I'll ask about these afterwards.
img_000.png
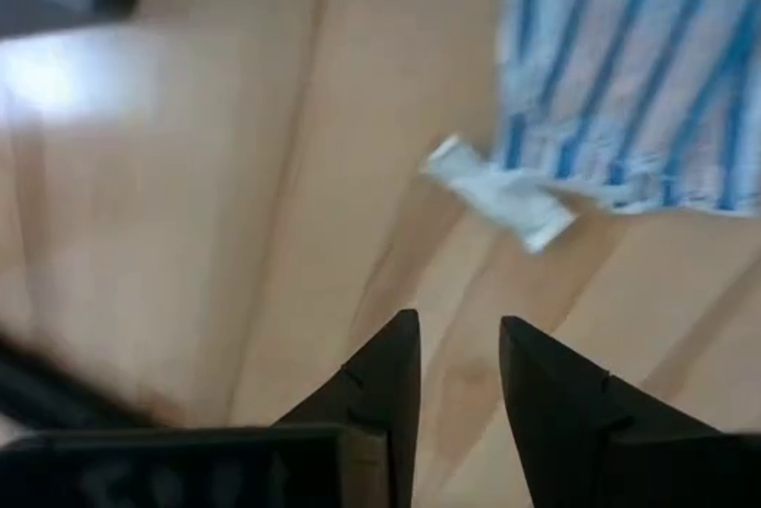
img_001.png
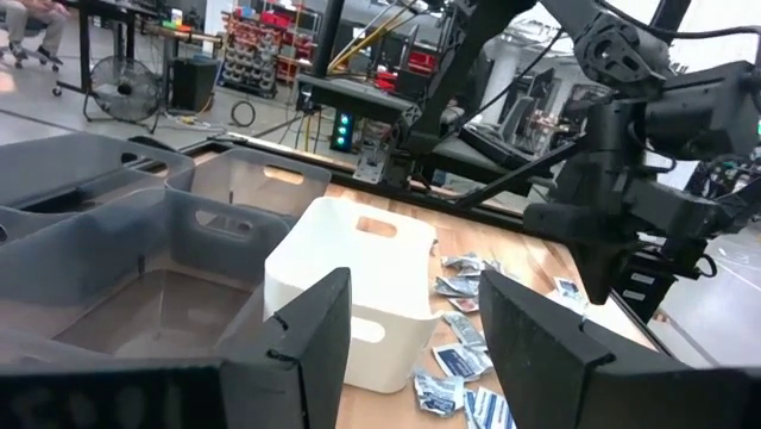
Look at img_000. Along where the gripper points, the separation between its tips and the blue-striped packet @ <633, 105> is 70 millimeters.
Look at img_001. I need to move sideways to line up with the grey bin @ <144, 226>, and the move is 247 millimeters to the left.
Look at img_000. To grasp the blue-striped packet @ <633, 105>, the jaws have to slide right.
